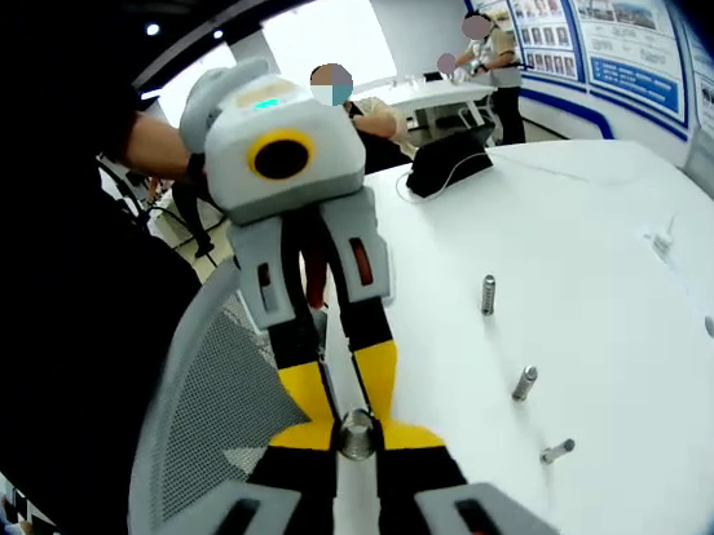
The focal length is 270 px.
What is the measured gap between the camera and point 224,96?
0.324ft

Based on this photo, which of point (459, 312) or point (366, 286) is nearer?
point (366, 286)

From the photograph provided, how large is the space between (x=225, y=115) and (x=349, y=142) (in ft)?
0.182

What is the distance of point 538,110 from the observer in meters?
2.422

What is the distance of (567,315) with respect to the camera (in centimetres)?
25.8

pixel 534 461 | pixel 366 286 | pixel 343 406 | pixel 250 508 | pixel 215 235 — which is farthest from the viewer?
pixel 215 235

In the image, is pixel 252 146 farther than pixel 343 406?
No

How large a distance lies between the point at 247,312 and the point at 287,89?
0.358 feet

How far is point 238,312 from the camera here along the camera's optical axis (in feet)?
1.014

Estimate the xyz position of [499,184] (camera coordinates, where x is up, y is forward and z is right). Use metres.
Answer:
(0.185, 0.510, 0.304)

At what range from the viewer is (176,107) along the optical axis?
9.649 ft

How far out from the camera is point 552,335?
0.818ft

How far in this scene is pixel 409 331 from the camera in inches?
12.80

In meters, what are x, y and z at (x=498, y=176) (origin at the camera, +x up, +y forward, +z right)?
(0.213, 0.535, 0.318)

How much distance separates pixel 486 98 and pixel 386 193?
1863mm

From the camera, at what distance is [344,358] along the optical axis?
326mm

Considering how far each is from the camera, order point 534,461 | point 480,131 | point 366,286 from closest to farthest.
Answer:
point 366,286, point 534,461, point 480,131

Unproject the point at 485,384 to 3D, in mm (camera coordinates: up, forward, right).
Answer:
(-119, 243, 135)

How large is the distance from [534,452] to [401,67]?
4.448 m

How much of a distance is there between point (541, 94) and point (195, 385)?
381.2 centimetres

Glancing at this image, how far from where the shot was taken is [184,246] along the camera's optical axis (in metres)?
3.041

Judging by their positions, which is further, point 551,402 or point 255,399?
point 255,399

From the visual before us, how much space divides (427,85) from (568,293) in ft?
8.819
